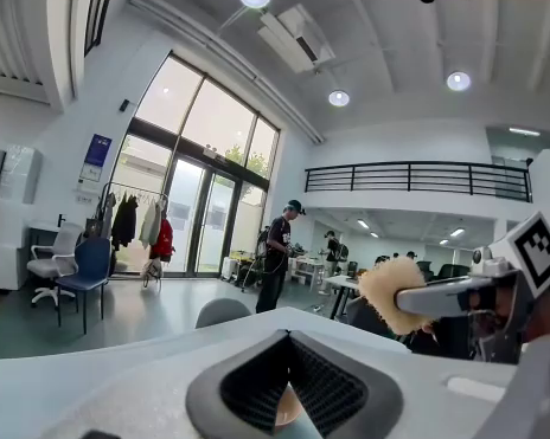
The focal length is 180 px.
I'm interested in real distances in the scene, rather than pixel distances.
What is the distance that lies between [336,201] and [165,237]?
13.983 ft

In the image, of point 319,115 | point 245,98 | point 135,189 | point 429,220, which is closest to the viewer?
point 135,189

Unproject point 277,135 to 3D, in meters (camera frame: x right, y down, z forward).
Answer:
(0.071, -2.608, 5.358)

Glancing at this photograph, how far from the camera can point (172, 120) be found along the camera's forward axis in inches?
122.35

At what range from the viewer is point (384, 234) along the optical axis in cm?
479.3

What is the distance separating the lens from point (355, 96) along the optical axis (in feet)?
13.840

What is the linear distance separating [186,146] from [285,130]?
2.947 meters

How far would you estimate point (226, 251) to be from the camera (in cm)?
408.0

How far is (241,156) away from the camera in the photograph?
4455mm

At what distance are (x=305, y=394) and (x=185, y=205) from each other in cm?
391.2

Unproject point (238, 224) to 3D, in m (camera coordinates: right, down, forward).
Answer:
(-0.890, 0.108, 4.377)

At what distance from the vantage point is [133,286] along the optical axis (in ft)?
7.710

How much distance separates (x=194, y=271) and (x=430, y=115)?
6.857 metres

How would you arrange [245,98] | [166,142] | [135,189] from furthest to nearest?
[245,98] > [166,142] > [135,189]

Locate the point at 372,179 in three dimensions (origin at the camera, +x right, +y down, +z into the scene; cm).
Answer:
(258.8, -113.3, 439.2)

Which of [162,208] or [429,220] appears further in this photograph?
[429,220]

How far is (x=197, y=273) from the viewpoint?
361.9 cm

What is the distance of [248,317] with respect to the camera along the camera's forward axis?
0.702 m

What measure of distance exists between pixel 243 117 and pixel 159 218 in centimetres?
335.6

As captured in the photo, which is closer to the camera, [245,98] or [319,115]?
[245,98]

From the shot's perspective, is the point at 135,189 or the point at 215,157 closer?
the point at 135,189

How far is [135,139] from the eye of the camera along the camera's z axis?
2.679 meters

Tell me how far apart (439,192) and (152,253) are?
19.630 ft
